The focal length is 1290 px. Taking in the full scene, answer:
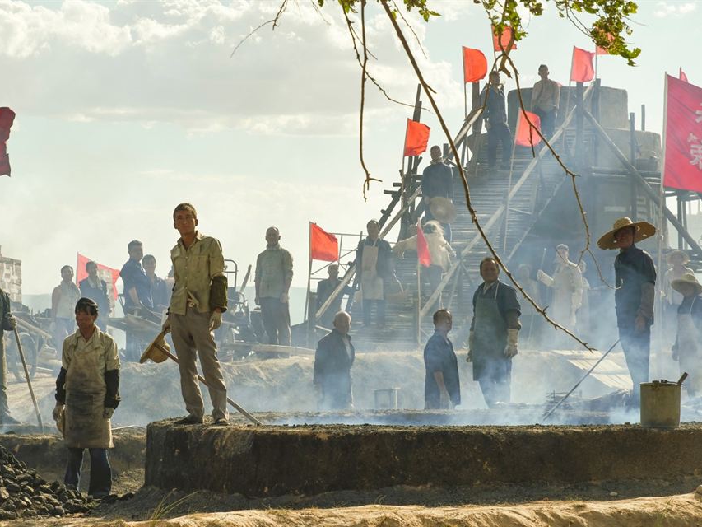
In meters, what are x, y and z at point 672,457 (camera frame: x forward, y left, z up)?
(8.94, -2.21, -1.33)

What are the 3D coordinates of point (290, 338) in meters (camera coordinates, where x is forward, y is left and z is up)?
(23.82, 1.11, -1.39)

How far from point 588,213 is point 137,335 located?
1124cm

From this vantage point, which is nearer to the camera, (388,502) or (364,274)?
(388,502)

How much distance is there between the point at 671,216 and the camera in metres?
29.2

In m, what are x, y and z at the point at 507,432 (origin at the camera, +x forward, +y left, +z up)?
(8.51, -1.03, -1.11)

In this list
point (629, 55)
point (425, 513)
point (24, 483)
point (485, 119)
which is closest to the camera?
point (629, 55)

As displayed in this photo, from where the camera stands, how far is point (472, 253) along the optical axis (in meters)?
26.6

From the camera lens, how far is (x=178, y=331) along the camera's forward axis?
908 centimetres

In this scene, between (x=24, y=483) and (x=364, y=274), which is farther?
(x=364, y=274)

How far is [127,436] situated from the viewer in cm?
1183

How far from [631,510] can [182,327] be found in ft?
10.9

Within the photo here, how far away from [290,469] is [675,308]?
1141 centimetres

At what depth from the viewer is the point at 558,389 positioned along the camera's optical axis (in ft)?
70.8

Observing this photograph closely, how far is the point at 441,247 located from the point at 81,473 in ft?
42.0

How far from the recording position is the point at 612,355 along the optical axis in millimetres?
23577

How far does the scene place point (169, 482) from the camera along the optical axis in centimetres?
892

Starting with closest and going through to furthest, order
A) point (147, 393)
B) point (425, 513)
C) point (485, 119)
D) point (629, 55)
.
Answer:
point (629, 55), point (425, 513), point (147, 393), point (485, 119)

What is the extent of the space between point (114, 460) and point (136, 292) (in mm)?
9894

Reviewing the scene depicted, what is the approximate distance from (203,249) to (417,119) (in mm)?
17502

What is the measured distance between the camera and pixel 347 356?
52.2 feet

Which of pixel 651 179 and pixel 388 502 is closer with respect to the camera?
pixel 388 502

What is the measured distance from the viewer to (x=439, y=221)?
24563 millimetres
